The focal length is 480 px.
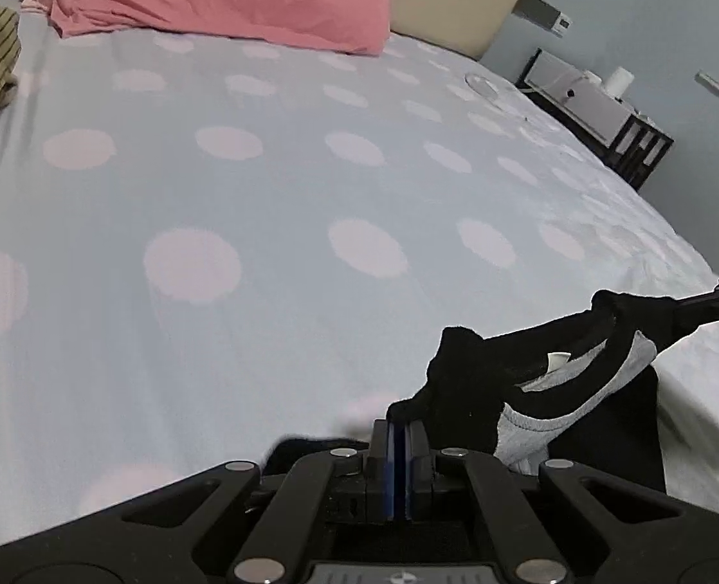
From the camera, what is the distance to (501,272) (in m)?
0.457

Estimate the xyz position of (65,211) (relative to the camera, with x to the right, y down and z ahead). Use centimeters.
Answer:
(-22.0, -6.1, 30.5)

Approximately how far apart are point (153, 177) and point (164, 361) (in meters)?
0.189

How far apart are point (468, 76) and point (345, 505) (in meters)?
1.202

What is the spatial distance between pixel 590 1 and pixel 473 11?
2.058 ft

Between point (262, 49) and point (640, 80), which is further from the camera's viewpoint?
point (640, 80)

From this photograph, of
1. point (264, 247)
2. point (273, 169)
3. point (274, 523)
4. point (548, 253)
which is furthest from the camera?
point (548, 253)

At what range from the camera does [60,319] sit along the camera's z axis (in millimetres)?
243

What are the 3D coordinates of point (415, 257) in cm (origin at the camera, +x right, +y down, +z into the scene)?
(4.9, -3.0, 41.9)

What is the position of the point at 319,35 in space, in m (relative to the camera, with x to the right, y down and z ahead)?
(-0.087, -0.498, 0.837)

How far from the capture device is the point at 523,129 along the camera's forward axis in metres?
0.916

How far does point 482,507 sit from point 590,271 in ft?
1.765

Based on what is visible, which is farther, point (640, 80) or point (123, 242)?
point (640, 80)

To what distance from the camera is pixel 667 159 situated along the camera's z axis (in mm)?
1512

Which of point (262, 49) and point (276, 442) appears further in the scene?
point (262, 49)

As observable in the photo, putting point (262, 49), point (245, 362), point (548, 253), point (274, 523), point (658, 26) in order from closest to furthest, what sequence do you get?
1. point (274, 523)
2. point (245, 362)
3. point (548, 253)
4. point (262, 49)
5. point (658, 26)

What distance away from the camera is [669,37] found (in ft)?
4.588

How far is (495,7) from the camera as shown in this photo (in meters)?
1.249

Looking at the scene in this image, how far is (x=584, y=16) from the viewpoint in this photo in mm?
1484

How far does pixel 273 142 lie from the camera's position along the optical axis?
48.2cm

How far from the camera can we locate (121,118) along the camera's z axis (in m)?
0.420

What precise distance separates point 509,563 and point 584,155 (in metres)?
1.146

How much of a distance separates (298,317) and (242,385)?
2.77 inches
